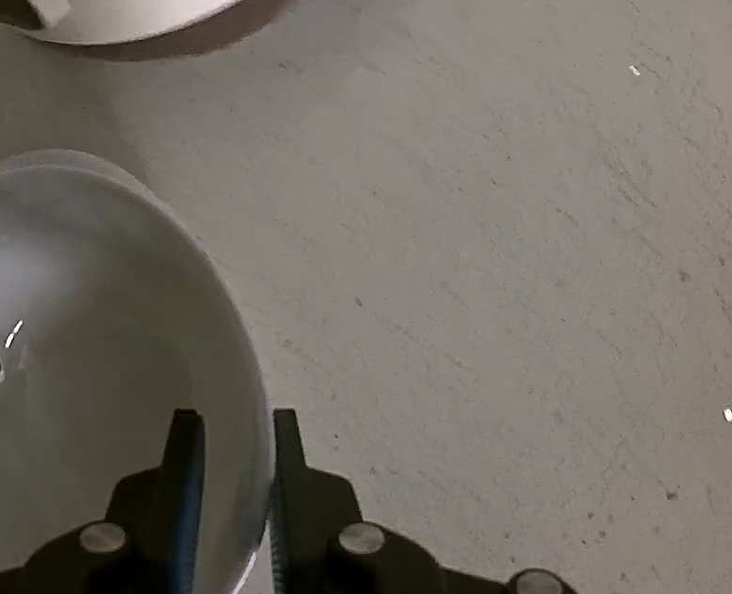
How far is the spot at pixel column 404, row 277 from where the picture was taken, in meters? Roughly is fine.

0.21

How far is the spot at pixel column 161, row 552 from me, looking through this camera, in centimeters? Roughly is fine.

7

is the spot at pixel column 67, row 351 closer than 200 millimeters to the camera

yep

